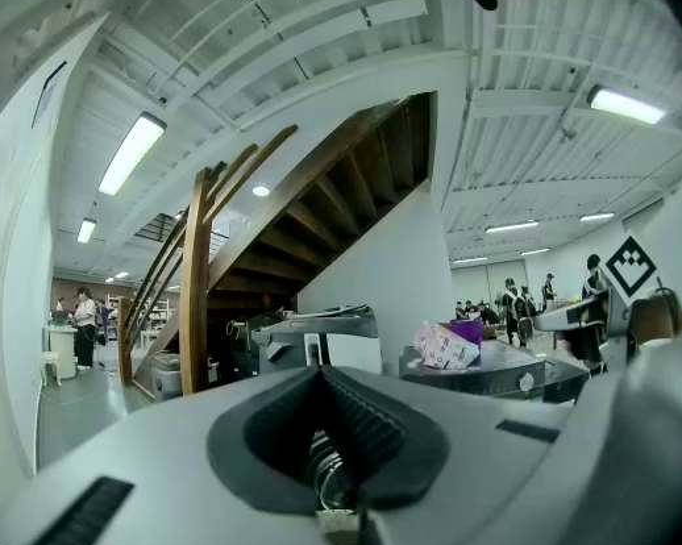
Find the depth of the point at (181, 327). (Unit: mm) 1138 millimeters, roughly.
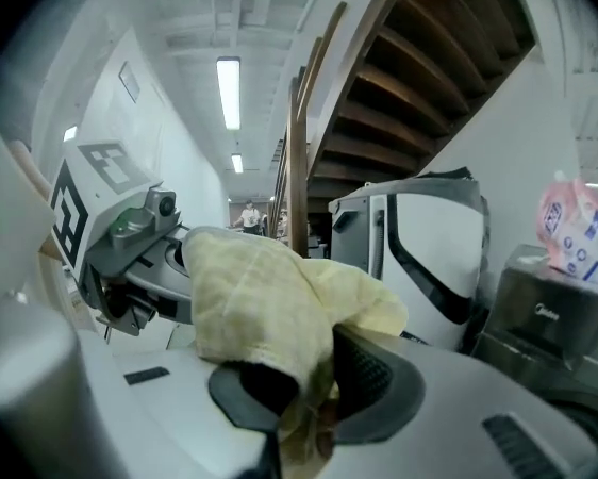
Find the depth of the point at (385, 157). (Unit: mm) 1274 millimeters, roughly.
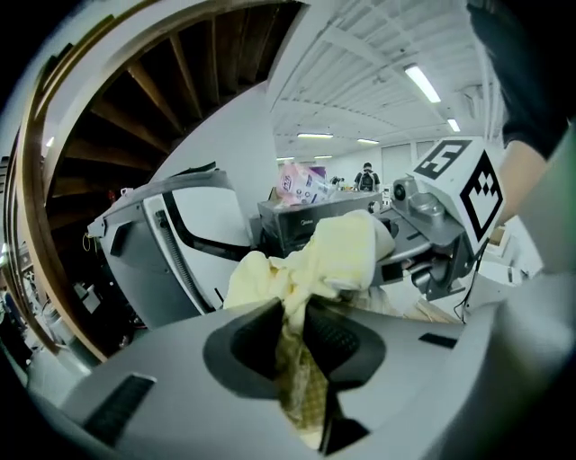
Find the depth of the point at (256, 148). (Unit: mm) 1624 millimeters, roughly.
